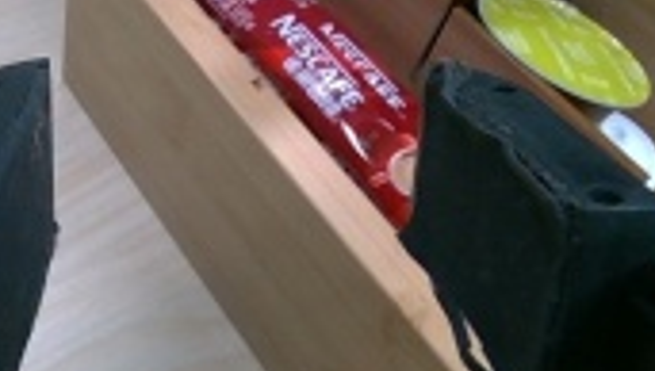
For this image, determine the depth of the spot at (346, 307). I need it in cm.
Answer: 19.6cm
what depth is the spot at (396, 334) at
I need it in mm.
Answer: 185mm
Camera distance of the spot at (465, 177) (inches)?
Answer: 3.8in
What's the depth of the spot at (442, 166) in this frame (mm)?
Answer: 101mm
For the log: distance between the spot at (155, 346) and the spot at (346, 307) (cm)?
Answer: 7.0cm
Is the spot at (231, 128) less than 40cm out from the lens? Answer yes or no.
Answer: Yes
